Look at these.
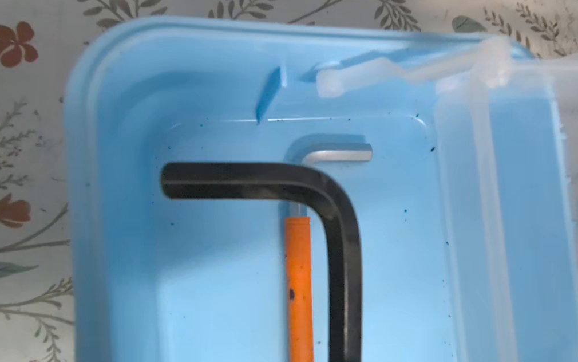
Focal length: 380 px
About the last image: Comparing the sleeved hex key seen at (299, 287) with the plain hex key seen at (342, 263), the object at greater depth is the sleeved hex key.
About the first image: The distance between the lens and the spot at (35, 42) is 167 mm.
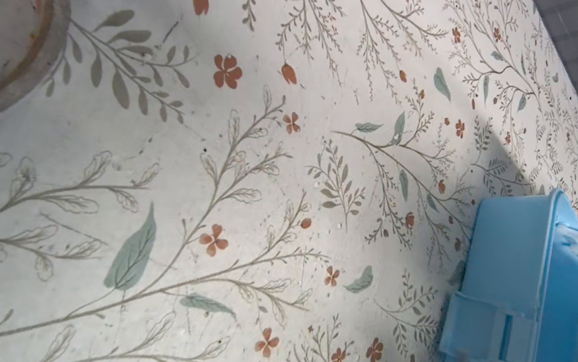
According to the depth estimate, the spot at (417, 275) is 295 mm from the camera.
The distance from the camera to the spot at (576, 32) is 525 mm.
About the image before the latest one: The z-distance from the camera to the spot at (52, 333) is 160 mm.
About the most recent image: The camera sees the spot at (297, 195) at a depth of 228 mm.
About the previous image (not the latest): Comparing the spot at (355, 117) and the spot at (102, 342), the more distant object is the spot at (355, 117).
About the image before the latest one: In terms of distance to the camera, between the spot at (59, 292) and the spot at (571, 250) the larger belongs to the spot at (59, 292).
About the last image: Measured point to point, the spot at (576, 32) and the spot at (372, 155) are 493 mm apart.
